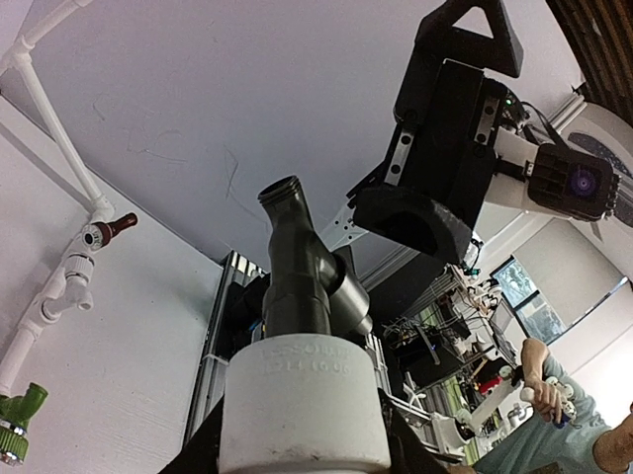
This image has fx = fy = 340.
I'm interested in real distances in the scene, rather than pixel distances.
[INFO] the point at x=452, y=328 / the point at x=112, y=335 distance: 352.9cm
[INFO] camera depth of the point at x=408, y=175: 19.9cm
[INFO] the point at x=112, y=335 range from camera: 45.2cm
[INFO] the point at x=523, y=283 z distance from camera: 501.4cm
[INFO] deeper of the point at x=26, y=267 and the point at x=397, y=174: The point at x=26, y=267
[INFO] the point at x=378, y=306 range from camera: 170.5cm
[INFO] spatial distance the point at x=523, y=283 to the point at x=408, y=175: 615.4cm
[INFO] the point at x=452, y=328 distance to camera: 331.0cm
